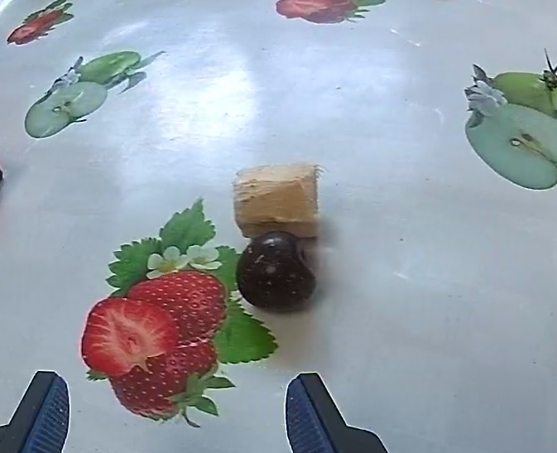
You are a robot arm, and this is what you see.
<question>Judge whether the dark plum at (x=275, y=272) lies more than 10 centimeters away from the camera. Yes or no?</question>
<answer>Yes</answer>
<question>Find the distance between the pale block at (x=277, y=200) and the camera. (Unit: centimetres) Reply in plain English.</question>
<answer>About 18.3 centimeters.</answer>
<question>How far does pixel (x=520, y=277) lie from the point of view of this shot in centimetres? Reply in plain English.</question>
<answer>Roughly 17.5 centimeters.</answer>
<question>Let me know whether pixel (x=356, y=81) is farther from the camera than 10 centimeters. Yes or no?</question>
<answer>Yes</answer>
<question>Which has the larger depth value, pixel (x=177, y=19) or pixel (x=133, y=403)? Reply in plain English.</question>
<answer>Farther: pixel (x=177, y=19)</answer>
<question>What is the distance between the camera and pixel (x=46, y=277) in centimetres? Reply in plain English.</question>
<answer>It's 20.7 centimeters away.</answer>
<question>What's the range from the camera to pixel (x=143, y=356) in centimetres? Reply in plain English.</question>
<answer>It's 17.6 centimeters away.</answer>
<question>Could you estimate how far pixel (x=537, y=136) is from the camera in centimetres? Reply in plain English.</question>
<answer>Somewhere near 22.1 centimeters.</answer>
